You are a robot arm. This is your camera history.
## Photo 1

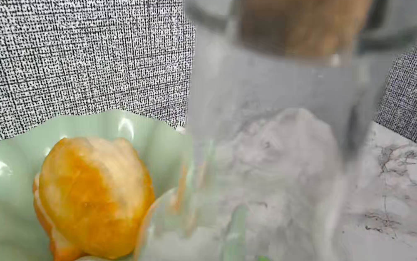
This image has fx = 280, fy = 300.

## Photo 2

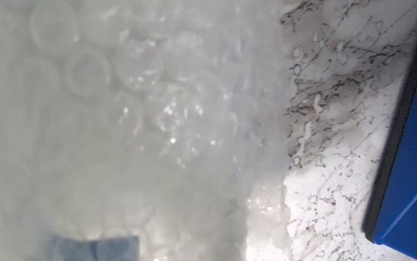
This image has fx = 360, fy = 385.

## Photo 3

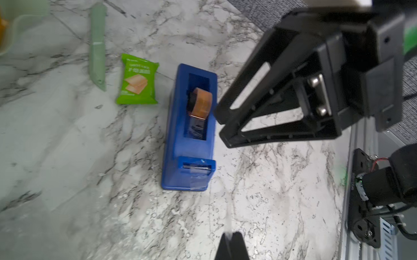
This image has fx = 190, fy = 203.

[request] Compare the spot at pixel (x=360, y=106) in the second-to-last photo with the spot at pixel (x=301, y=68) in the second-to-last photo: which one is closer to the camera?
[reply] The spot at pixel (x=301, y=68) in the second-to-last photo.
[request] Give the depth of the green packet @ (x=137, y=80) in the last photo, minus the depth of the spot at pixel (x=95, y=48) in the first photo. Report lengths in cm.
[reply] -9 centimetres.
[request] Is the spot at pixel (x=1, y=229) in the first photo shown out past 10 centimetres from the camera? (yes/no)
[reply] Yes.
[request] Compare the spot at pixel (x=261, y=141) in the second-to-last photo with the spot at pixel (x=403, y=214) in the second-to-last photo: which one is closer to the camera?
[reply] The spot at pixel (x=261, y=141) in the second-to-last photo.
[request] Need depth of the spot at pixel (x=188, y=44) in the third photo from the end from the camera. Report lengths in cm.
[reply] Around 45 centimetres.
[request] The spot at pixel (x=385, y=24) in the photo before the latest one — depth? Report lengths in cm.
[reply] Around 21 centimetres.
